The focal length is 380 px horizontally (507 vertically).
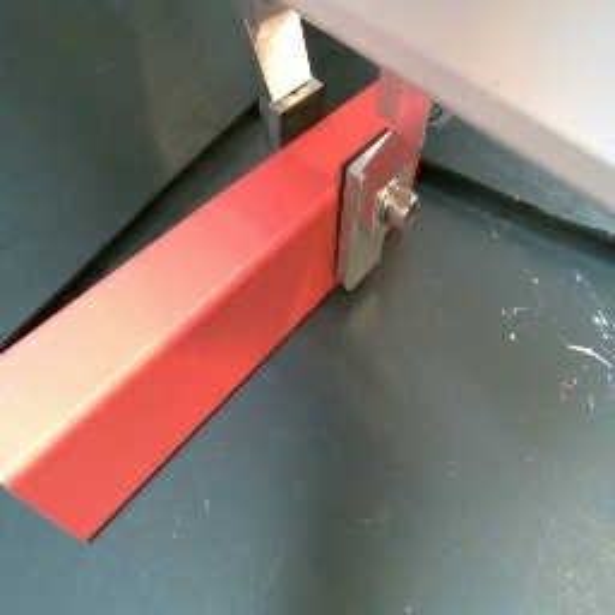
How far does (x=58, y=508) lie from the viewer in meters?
0.10

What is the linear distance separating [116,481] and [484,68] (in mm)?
116

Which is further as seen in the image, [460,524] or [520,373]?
[520,373]

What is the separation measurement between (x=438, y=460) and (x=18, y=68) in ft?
0.59

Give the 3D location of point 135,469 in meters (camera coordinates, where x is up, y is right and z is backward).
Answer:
(-0.036, -0.049, -0.111)

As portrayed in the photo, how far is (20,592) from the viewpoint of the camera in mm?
99

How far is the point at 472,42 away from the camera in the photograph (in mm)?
63

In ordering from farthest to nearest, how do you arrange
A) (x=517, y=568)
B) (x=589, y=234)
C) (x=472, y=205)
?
(x=472, y=205), (x=589, y=234), (x=517, y=568)

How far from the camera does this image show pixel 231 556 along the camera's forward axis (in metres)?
0.10

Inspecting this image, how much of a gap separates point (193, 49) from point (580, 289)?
0.629 ft

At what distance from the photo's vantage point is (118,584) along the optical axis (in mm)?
99

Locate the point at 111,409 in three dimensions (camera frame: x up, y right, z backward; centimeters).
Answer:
(-1.9, -4.8, -9.5)

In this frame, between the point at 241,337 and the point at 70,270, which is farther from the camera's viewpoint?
the point at 70,270

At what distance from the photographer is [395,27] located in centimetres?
7.0

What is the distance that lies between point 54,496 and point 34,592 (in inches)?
0.92

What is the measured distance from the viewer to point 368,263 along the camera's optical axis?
0.14m

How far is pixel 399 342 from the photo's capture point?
13.7 cm

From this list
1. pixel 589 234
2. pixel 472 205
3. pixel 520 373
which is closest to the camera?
pixel 520 373

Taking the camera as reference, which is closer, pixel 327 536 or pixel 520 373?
pixel 327 536

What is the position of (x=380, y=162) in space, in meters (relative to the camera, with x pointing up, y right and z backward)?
(0.036, 0.026, -0.121)

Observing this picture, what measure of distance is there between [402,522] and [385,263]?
79 millimetres

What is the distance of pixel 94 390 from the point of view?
0.09 m
